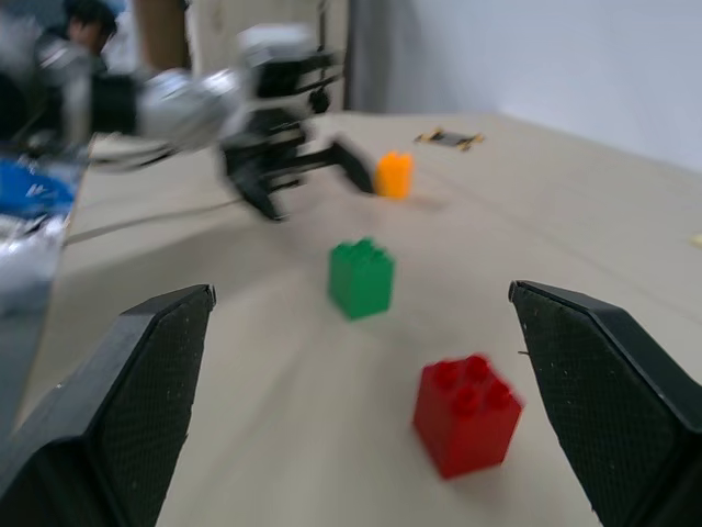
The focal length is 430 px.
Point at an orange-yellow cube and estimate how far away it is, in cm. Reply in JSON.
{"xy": [396, 169], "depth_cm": 44.2}
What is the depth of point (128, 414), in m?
0.062
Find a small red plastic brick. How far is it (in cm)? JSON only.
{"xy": [466, 411], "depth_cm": 16.9}
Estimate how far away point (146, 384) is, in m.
0.067
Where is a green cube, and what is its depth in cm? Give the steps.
Location: (362, 269)
Opposite edges: (359, 318), (362, 240)
Span in the image = sqrt((362 - 359)^2 + (318 - 240)^2) = 78 px
Real span: about 5.1 cm
Depth = focal length * real span / span in the image = 430 * 5.1 / 78 = 28.1 cm
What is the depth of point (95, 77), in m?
0.295
